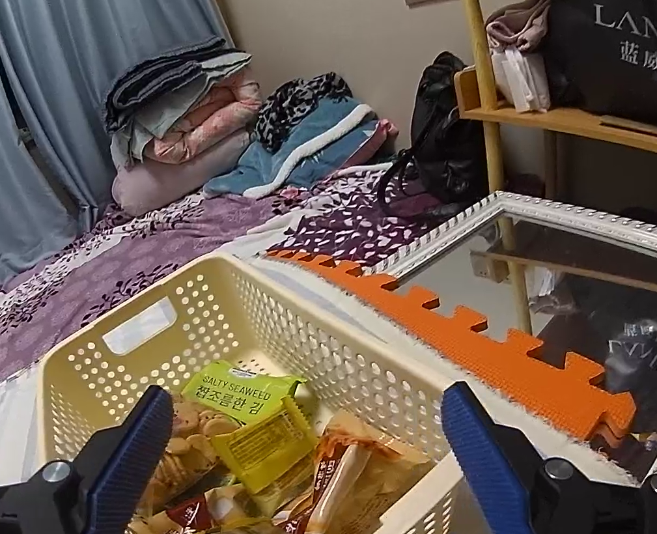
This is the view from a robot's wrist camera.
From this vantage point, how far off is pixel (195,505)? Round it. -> Approx. 18cm
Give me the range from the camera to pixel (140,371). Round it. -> Approx. 32cm
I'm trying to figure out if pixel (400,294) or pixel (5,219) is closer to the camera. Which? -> Pixel (400,294)
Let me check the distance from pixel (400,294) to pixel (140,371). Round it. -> Approx. 27cm
